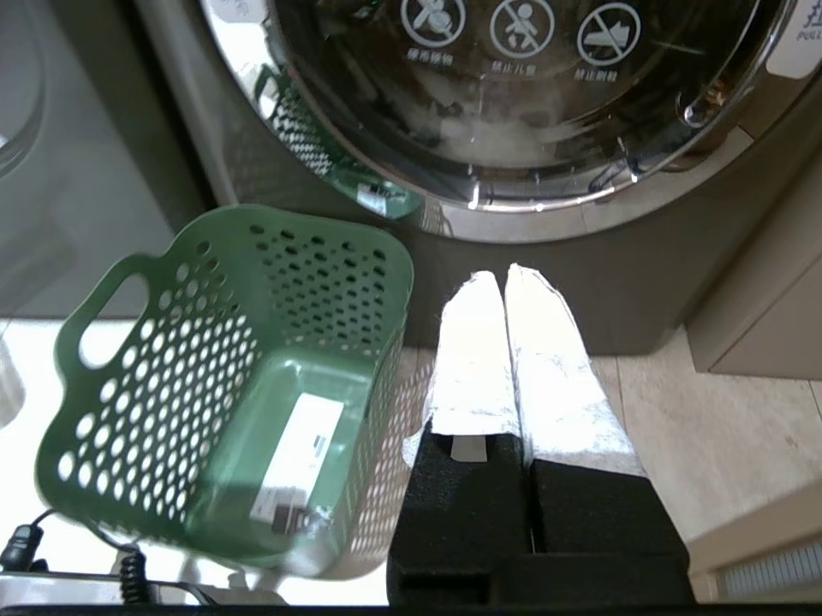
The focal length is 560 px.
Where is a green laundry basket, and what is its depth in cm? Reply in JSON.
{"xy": [254, 360], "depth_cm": 81.8}
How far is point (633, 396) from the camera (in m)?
0.87
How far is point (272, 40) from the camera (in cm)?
45.8
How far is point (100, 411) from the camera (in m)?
0.54
